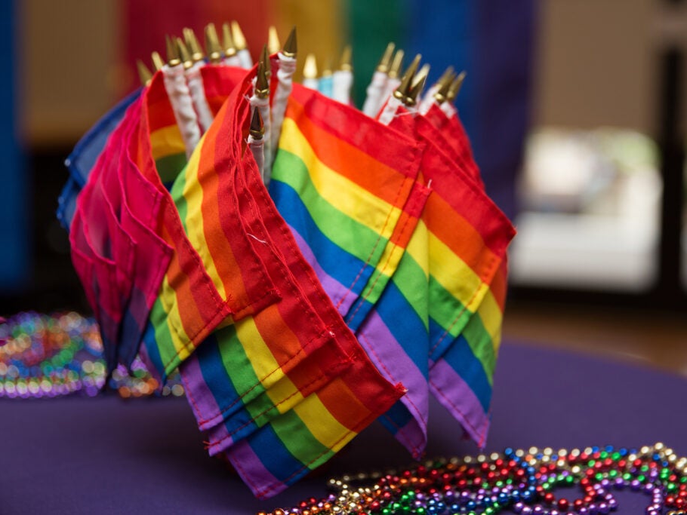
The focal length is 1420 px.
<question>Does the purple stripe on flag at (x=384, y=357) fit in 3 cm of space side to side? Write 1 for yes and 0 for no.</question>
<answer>1</answer>
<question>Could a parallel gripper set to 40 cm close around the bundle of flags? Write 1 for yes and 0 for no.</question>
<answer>1</answer>
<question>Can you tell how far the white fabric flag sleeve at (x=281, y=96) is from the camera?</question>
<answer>79 cm</answer>
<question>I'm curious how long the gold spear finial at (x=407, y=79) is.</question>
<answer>3 cm</answer>
